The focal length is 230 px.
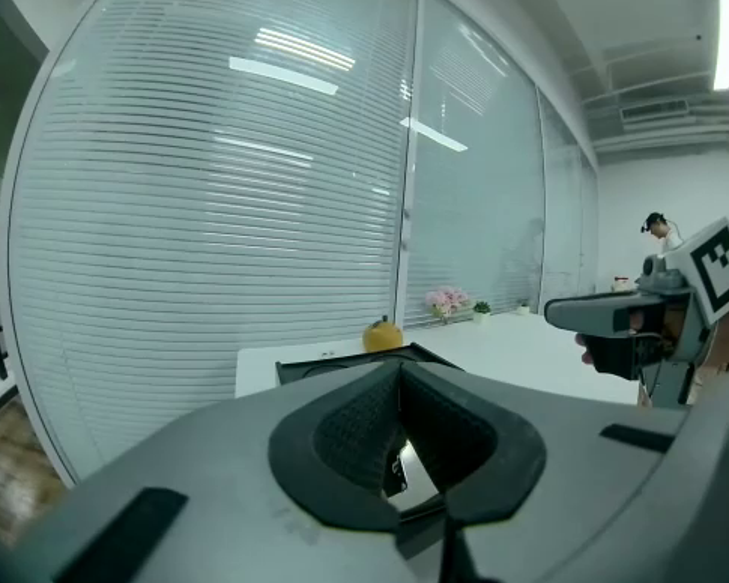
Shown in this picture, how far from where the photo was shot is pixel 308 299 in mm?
568

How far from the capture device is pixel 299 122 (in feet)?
1.517

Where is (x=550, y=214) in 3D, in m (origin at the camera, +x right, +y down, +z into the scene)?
(1.187, -0.462, 1.107)

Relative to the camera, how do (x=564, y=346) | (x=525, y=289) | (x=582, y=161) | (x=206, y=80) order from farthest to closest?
(x=582, y=161) → (x=525, y=289) → (x=564, y=346) → (x=206, y=80)

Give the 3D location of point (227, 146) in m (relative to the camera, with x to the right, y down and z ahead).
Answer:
(-0.317, -0.310, 0.410)

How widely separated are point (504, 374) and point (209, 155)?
80.9 centimetres

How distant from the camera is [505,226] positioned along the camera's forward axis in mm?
880

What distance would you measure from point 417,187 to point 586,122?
3291 mm

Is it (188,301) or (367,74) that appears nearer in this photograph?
(188,301)

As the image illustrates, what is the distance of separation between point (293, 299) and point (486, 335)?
1.930 feet

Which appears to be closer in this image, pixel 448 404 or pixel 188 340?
pixel 448 404

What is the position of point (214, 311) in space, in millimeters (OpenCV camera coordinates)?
(-336, 53, 474)

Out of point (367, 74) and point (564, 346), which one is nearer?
point (367, 74)

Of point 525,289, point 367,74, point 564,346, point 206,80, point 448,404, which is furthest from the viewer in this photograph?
point 525,289

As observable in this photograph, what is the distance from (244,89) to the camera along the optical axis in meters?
0.385

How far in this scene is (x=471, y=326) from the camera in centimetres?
75.5

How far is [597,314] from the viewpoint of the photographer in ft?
0.434

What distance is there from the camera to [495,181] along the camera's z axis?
80.4 cm

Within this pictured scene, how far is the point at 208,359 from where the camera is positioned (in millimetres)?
484

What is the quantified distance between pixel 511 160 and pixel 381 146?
760mm

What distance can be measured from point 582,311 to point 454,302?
563 mm

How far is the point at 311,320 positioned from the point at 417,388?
0.508 metres

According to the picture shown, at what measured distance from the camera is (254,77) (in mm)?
384
